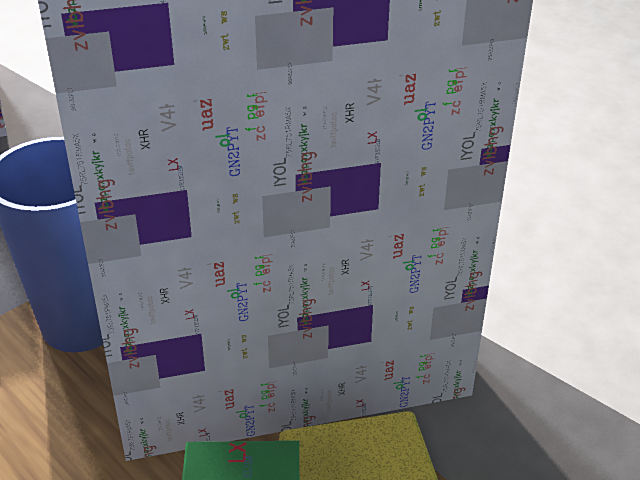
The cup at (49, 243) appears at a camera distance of 513 millimeters.
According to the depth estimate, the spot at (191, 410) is 502 millimeters from the camera.
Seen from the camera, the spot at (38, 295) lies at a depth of 545 millimeters.
